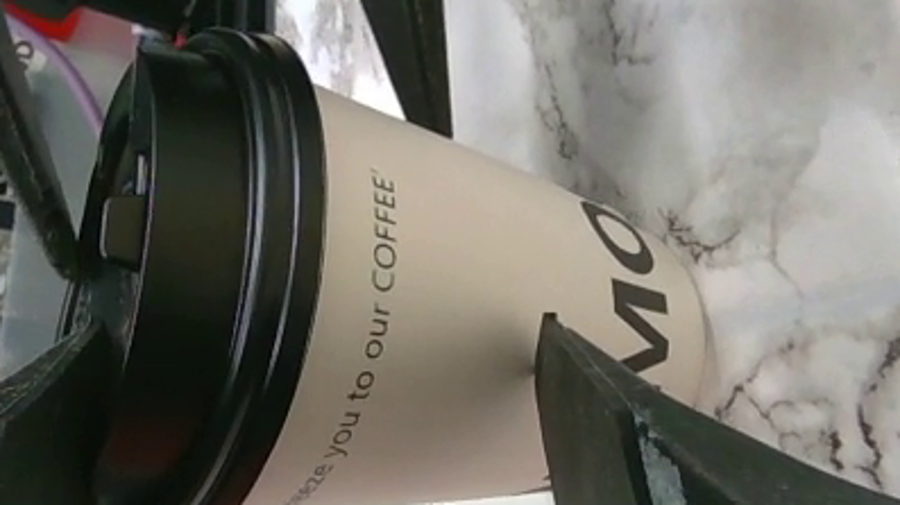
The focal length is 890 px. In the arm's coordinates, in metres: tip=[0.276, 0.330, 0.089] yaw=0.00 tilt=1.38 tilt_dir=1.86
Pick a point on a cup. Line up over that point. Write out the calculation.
Cup: pixel (323, 286)
Going straight down, the gripper lands at: (330, 353)
Gap right in the image ≈ 0.017 m
Gap up in the image ≈ 0.005 m
Image right, in the arm's axes = (cos(yaw), sin(yaw)) = (cos(0.00), sin(0.00)) = (1.000, 0.000)
Image up, in the arm's axes = (-sin(yaw), cos(yaw)) = (0.000, 1.000)
Move = gap right × image right + gap up × image up = 0.017 × (1.000, 0.000) + 0.005 × (0.000, 1.000) = (0.017, 0.005) m
Goal = tip + move = (0.276, 0.330) + (0.017, 0.005) = (0.293, 0.335) m
Length of the move = √(0.017² + 0.005²) = 0.018 m
Lined up already (within 0.02 m)? 0.018 < 0.02, so yes
